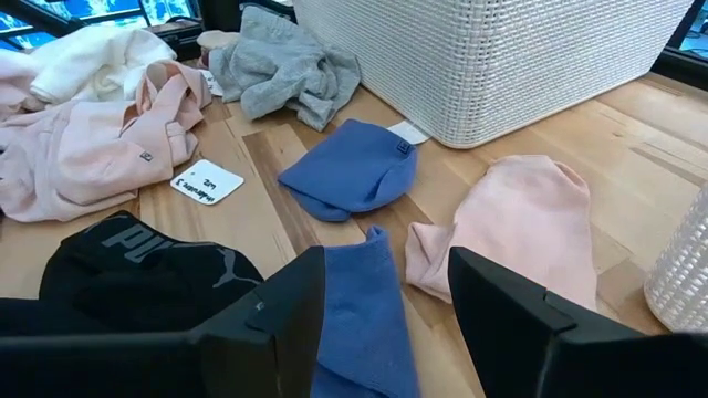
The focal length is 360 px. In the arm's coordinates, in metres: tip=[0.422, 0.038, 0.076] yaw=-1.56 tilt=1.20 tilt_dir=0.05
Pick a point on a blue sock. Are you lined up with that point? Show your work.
Blue sock: at (365, 304)
Going straight down, the gripper lands at: (397, 369)
Error right in the image ≈ -0.014 m
Error up in the image ≈ 0.032 m
Image right, in the arm's axes = (cos(yaw), sin(yaw)) = (cos(-1.56), sin(-1.56)) = (0.011, -1.000)
Image up, in the arm's axes = (-sin(yaw), cos(yaw)) = (1.000, 0.011)
Move = error right · image right + error up · image up = -0.014 · (0.011, -1.000) + 0.032 · (1.000, 0.011) = (0.032, 0.014) m
Target = tip + move = (0.422, 0.038) + (0.032, 0.014) = (0.454, 0.052) m
Length of the move = √(0.032² + 0.014²) = 0.035 m
Lined up (within 0.02 m)? 0.035 ≥ 0.02, so no
